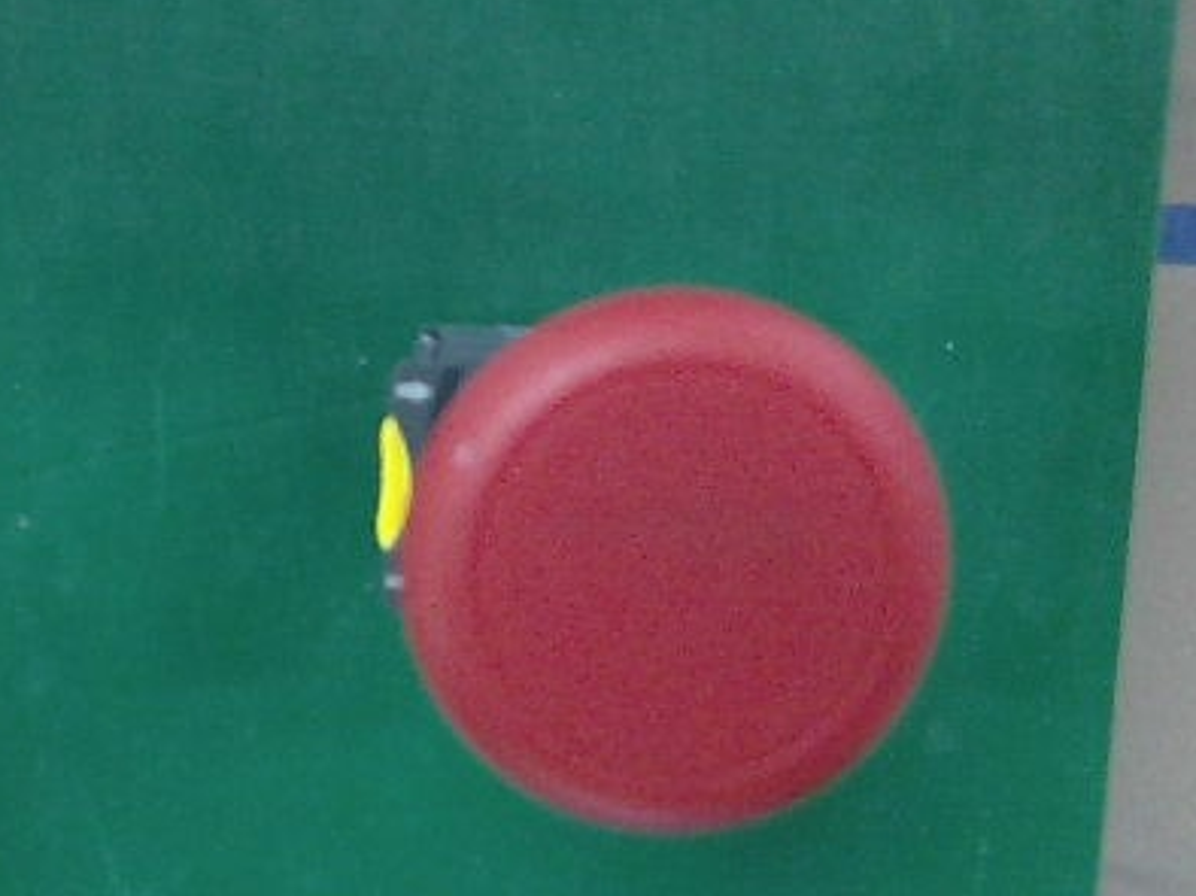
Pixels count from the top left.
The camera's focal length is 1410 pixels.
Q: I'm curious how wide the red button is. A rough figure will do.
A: Approx. 0.06 m.
